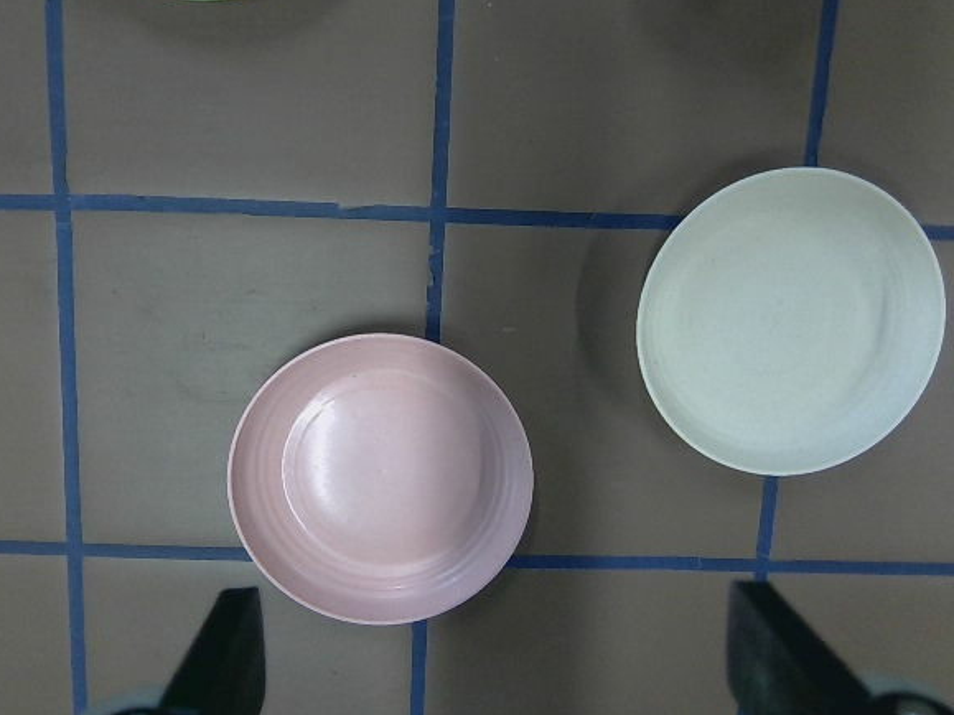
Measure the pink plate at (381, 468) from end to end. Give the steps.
Real span ≈ 20.1 cm
Opposite edges: (229, 479), (531, 479)
Span in pixels = 531 - 229 = 302 px
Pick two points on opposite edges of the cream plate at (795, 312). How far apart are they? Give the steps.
Real span ≈ 20.2 cm
Opposite edges: (791, 168), (791, 473)
Span in pixels = 473 - 168 = 305 px
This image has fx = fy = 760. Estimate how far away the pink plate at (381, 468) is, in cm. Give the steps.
Depth = focal length · real span / span in pixels = 760 · 20.1 / 302 = 50.6 cm
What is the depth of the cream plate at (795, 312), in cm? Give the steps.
Depth = focal length · real span / span in pixels = 760 · 20.2 / 305 = 50.3 cm
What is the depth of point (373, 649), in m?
0.551
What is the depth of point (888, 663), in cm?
56.2
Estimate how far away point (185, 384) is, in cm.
51.5
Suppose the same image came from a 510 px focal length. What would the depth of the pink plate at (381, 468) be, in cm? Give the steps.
Depth = focal length · real span / span in pixels = 510 · 20.1 / 302 = 33.9 cm
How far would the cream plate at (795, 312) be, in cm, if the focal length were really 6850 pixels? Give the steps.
Depth = focal length · real span / span in pixels = 6850 · 20.2 / 305 = 453.7 cm
